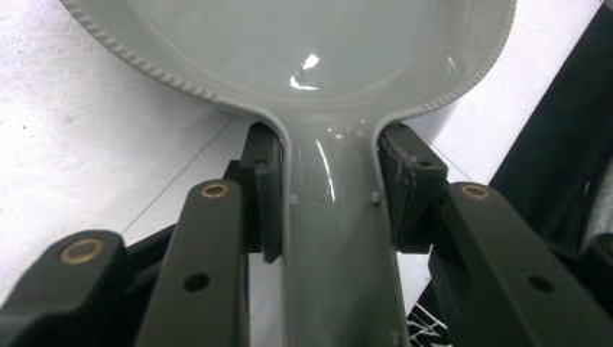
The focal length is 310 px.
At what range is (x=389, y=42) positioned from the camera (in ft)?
0.441

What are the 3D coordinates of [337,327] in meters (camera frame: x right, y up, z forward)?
(0.008, -0.042, 0.085)

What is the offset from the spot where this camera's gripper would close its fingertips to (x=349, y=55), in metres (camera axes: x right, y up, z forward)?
(0.013, 0.044, 0.021)

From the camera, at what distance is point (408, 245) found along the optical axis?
89mm

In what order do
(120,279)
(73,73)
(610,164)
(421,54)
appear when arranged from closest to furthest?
(120,279) < (73,73) < (421,54) < (610,164)

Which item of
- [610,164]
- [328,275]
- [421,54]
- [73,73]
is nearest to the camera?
[328,275]

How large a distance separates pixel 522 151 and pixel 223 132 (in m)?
0.199

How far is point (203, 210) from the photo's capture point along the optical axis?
0.234ft

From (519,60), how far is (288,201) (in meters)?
0.154

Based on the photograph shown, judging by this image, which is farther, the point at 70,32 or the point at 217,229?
the point at 70,32

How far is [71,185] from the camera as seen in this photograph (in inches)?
4.26

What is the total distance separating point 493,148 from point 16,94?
198 mm

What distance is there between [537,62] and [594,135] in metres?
0.113

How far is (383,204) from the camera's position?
3.66 inches

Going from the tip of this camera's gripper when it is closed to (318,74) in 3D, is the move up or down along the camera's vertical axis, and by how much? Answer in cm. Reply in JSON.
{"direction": "up", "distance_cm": 3.5}

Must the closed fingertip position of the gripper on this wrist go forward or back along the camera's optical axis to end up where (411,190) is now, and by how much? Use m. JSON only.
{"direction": "back", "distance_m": 0.026}

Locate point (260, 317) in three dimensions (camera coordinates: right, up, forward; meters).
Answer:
(-0.017, -0.053, 0.116)

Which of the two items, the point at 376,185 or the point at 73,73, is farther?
the point at 73,73

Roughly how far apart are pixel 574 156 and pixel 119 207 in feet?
0.928

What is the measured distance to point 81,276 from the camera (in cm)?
5.4

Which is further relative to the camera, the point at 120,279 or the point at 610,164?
the point at 610,164

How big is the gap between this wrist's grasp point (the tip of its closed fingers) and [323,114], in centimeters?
1.6

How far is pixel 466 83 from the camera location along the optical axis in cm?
11.0

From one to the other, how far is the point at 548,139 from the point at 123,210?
0.260 m

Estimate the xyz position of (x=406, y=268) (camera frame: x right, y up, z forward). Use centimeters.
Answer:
(4.2, -4.0, 13.2)

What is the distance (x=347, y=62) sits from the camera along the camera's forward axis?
12.8 centimetres

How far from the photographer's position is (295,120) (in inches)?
4.15
